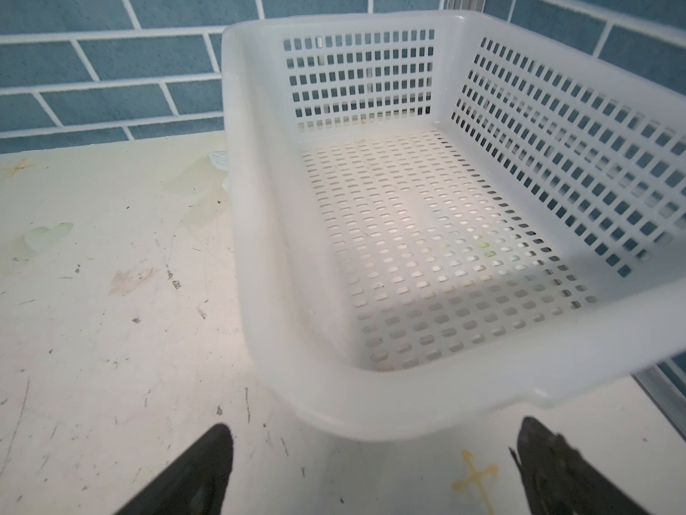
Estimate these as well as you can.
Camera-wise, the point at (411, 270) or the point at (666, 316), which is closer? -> Of the point at (411, 270) and the point at (666, 316), nearest the camera position is the point at (666, 316).
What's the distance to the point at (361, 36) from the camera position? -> The estimated depth of the point at (361, 36) from the camera is 11.9 inches.
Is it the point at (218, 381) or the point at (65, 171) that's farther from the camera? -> Of the point at (218, 381) and the point at (65, 171), the camera is farther from the point at (65, 171).
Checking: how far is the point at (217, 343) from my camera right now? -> The distance from the camera to the point at (217, 343) is 7.6 inches.
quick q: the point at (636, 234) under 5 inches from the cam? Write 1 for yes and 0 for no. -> 0
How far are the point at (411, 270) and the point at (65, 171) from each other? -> Going straight from the point at (411, 270) to the point at (65, 171) covers 14.5 inches.
